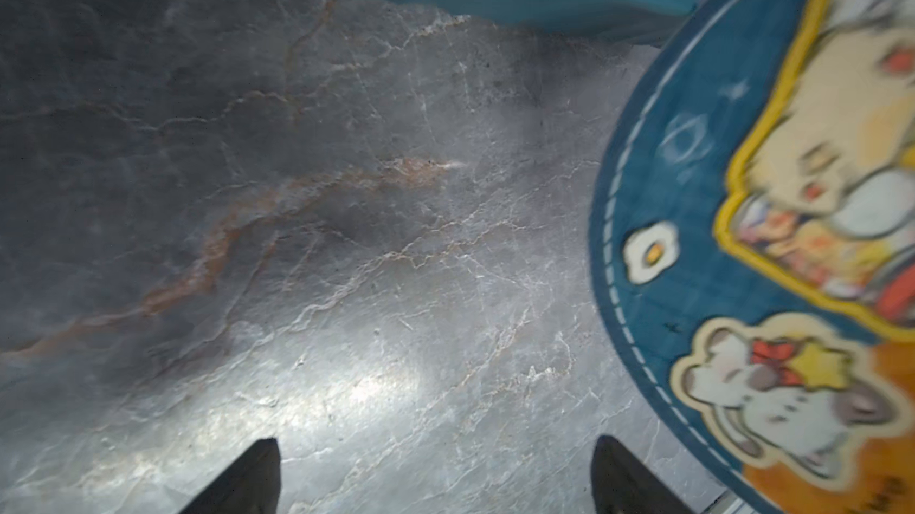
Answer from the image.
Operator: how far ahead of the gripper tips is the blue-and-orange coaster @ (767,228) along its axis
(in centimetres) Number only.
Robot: 1.9
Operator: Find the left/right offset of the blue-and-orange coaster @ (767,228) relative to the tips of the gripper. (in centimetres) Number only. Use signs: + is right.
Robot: +8.3
